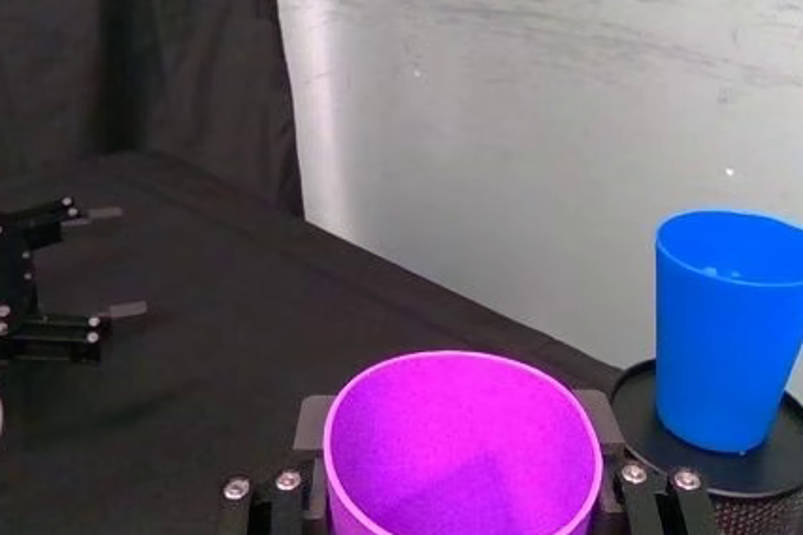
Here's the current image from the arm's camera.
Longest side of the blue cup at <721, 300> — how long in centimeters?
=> 9.5
